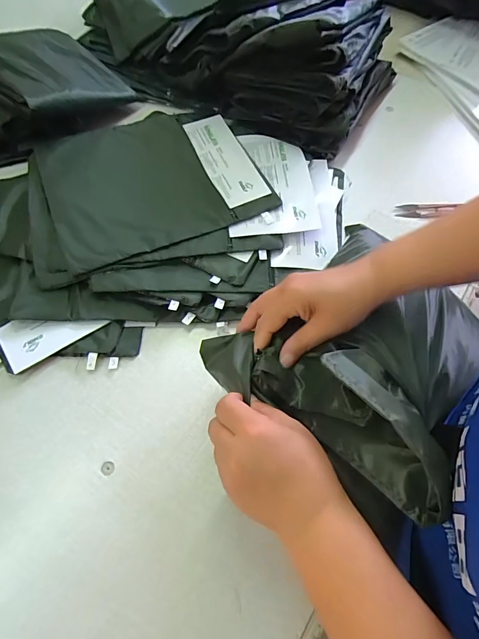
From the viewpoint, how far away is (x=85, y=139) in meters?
0.569

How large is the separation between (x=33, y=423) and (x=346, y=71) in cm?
63.5

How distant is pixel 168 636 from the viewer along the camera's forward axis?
1.096 ft

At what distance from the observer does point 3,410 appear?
1.367 ft

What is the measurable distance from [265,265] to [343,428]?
0.799 feet

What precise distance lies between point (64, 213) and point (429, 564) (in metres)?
0.548

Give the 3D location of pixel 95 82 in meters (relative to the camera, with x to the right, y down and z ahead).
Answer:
(-0.234, -0.387, 0.612)

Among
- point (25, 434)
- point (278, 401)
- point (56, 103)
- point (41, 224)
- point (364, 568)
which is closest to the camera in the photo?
point (364, 568)

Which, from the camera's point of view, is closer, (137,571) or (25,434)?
(137,571)

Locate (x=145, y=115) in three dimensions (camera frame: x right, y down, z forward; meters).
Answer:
(-0.159, -0.343, 0.632)

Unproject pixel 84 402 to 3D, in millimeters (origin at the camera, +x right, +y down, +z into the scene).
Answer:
(-175, 94, 424)

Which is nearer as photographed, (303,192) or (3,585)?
(3,585)

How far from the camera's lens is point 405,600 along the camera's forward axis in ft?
0.732

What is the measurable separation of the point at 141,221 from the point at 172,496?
0.343 metres

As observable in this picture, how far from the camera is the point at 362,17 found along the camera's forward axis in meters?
0.606

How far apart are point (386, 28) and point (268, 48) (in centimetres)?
33.9

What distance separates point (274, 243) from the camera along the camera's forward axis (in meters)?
0.492

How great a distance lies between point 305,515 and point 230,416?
85 millimetres

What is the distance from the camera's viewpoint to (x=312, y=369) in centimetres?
34.1

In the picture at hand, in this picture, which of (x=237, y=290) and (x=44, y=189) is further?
(x=44, y=189)

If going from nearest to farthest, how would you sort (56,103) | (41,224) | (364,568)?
(364,568) < (41,224) < (56,103)

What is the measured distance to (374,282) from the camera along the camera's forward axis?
1.043 feet

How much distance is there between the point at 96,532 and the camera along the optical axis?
0.370 meters
